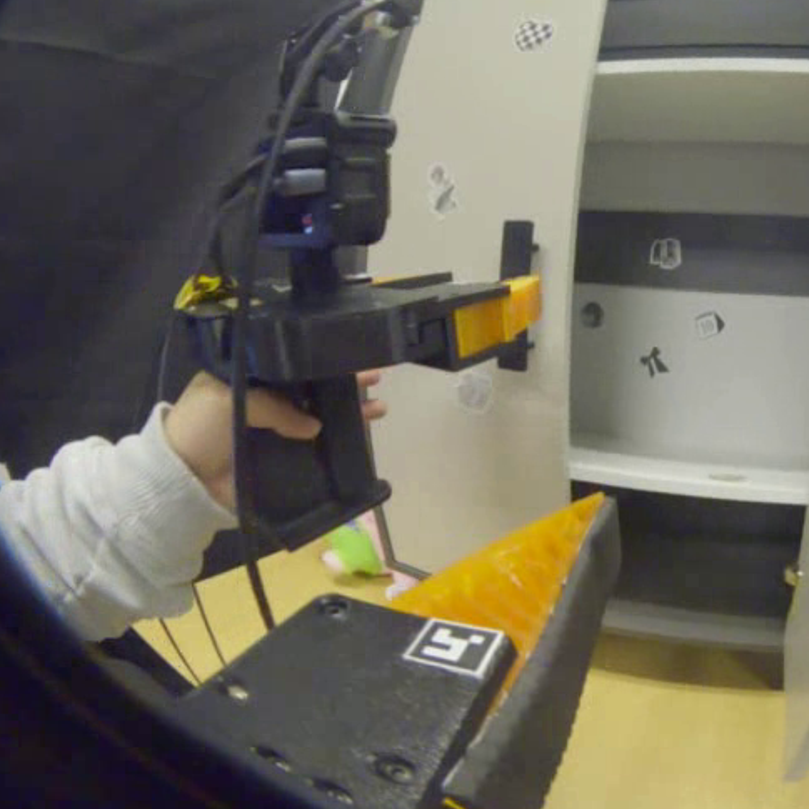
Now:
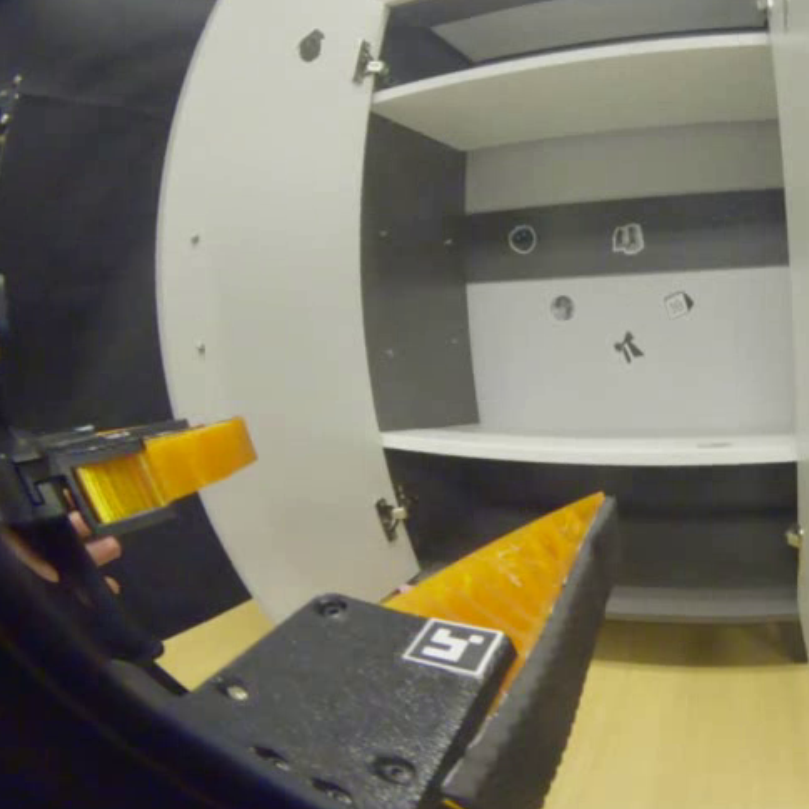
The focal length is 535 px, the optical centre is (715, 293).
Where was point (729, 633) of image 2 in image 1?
[712, 655]
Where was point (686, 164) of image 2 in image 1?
[733, 182]
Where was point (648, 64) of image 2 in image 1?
[703, 81]
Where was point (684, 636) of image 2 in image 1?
[666, 654]
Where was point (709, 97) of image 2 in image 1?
[765, 118]
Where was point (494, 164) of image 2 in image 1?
hidden
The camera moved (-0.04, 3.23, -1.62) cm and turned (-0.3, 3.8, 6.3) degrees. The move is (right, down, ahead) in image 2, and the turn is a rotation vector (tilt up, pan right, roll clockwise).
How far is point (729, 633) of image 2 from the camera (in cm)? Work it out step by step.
Match in image 1: (712, 655)
Lens distortion: too large to triangulate
Depth by eye ~ 57.6 cm
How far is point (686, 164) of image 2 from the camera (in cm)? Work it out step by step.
Match in image 1: (733, 182)
Lens distortion: too large to triangulate
Depth by eye ~ 76.4 cm
